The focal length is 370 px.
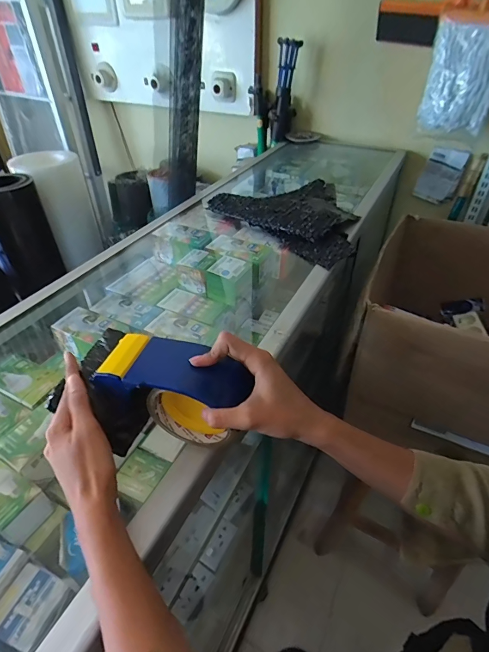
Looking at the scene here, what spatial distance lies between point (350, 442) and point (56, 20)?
2.057m

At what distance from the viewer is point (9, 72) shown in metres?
1.708

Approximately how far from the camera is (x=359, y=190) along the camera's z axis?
134.0 centimetres

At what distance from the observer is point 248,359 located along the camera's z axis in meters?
0.330

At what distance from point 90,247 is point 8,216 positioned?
409 mm

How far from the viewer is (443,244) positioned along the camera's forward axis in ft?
3.049

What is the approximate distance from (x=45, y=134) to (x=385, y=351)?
1920 mm

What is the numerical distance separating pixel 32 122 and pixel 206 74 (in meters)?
0.997

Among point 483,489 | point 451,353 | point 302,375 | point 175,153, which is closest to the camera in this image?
point 483,489

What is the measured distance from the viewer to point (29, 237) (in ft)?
4.324

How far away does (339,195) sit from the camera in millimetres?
1417

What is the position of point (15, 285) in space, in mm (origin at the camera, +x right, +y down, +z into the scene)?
(-925, -163, 1494)

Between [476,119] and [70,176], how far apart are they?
145.0 cm

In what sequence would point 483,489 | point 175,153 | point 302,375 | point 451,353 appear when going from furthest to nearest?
point 302,375 → point 175,153 → point 451,353 → point 483,489

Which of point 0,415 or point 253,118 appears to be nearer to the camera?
point 0,415

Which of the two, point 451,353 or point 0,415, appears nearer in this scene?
point 0,415

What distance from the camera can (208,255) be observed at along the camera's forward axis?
2.303 feet

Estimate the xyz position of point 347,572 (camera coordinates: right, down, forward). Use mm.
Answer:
(358, 858, 1290)

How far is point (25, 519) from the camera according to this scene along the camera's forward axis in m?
0.477

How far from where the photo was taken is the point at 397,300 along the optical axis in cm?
124.0

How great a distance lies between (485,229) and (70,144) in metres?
1.760

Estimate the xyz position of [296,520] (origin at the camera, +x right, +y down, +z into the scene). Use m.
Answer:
(0.186, 0.704, 1.338)
